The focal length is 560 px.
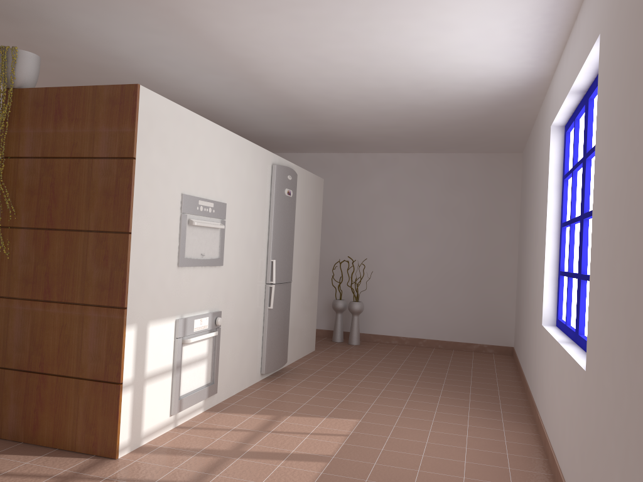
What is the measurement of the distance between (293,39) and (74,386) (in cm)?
244

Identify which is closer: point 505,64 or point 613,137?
point 613,137

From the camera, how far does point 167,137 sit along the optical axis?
10.8 feet

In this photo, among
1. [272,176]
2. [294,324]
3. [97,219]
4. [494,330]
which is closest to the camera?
[97,219]

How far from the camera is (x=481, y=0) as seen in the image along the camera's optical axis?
9.49ft

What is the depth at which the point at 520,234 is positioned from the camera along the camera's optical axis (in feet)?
21.5

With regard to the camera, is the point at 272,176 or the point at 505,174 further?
the point at 505,174

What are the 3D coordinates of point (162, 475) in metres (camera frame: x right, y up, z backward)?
(-0.79, -1.17, -2.77)

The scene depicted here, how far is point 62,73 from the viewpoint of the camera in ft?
14.9

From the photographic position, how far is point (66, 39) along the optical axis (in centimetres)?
377

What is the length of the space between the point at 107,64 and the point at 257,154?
1323 millimetres

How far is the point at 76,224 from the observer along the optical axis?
3.05 meters

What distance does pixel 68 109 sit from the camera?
309 centimetres

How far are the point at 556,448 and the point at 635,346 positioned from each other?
1.68 meters

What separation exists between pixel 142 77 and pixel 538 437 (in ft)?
13.1

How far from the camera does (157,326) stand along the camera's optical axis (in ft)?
10.7

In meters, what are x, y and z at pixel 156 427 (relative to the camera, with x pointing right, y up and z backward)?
(-0.98, -1.10, -3.30)

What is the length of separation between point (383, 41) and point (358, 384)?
113 inches

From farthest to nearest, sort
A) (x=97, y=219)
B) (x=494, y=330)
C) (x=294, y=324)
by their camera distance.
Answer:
(x=494, y=330)
(x=294, y=324)
(x=97, y=219)

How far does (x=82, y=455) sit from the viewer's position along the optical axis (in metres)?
2.98

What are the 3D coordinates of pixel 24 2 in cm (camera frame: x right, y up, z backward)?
(-170, 137, -320)

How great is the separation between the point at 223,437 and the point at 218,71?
2670 millimetres
